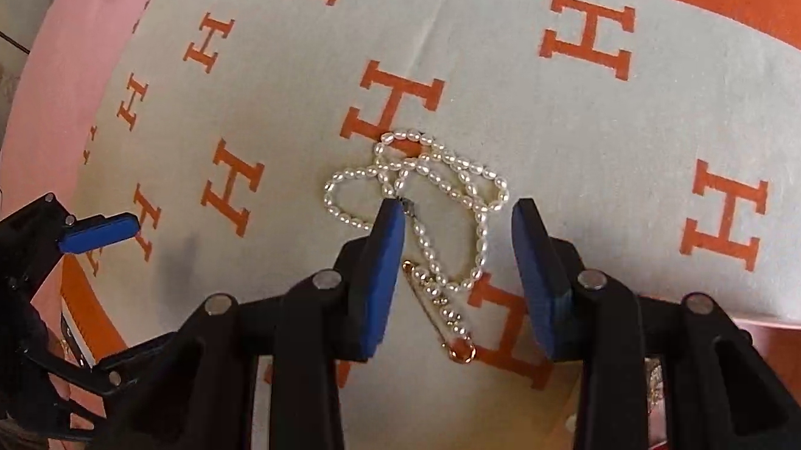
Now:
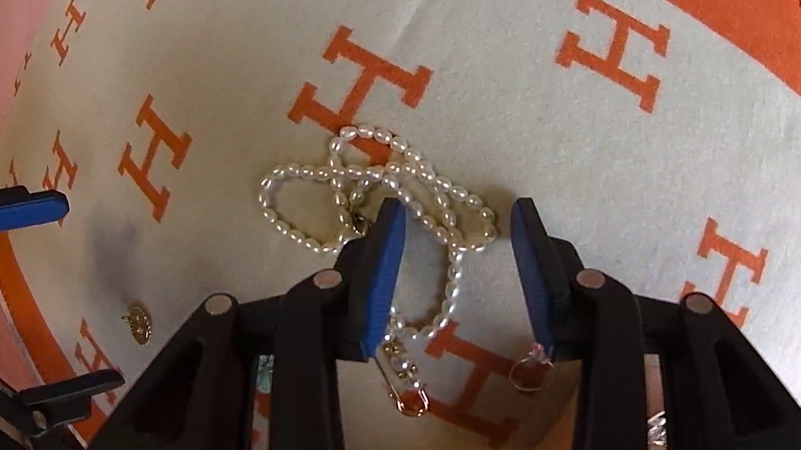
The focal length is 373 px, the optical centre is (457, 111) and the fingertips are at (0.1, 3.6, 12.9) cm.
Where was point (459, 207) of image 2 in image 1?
[478, 179]
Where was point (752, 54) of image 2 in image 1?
[718, 11]
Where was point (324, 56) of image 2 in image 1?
[361, 85]
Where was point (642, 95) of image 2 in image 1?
[616, 67]
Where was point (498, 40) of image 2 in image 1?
[491, 47]
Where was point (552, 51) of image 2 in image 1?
[535, 47]
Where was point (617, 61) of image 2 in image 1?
[591, 44]
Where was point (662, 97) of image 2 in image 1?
[635, 65]
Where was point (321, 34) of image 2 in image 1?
[356, 69]
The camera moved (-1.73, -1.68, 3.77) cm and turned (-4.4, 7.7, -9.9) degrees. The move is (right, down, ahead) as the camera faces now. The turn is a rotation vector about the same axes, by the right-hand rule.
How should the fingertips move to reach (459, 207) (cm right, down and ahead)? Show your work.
Match in image 1: (478, 179)
Lens distortion: small
Corrected for the turn = (478, 179) rotated by (4.4, -7.7, 9.9) degrees = (419, 148)
Parallax in y = 148 - 207 = -59 px
Pixels from centre = 148 - 111 = 37 px
Depth = (focal length * move down - pixels from centre * move ahead) / parallax = (373 * (-1.68) - 37 * 3.77) / (-59) = (-626.64 - 139.49) / (-59) = -766.13 / (-59) = 13.0 cm
Right of the camera = (x - centre x) * depth / focal length = (459 - 457) * 13.0 / 373 = 0.1 cm
Down from the camera = (y - centre y) * depth / focal length = (207 - 111) * 13.0 / 373 = 3.3 cm
From the fingertips = (right, down, depth) - fingertips = (0.1, 3.3, 13.0) - (0.1, 3.6, 12.9) = (0.0, -0.3, 0.1) cm
Is that point where the fingertips would close? yes
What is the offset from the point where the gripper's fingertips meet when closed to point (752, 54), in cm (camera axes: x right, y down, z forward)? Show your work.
Match in image 1: (718, 11)
Lens distortion: too large to triangulate
Estimated depth ~ 14.4 cm
Right of the camera ~ 15.0 cm
Down from the camera ~ -2.9 cm
From the fingertips = (right, down, depth) - fingertips = (15.0, -2.9, 14.4) - (0.1, 3.6, 12.9) = (14.9, -6.5, 1.5) cm
Is that point where the fingertips would close? no
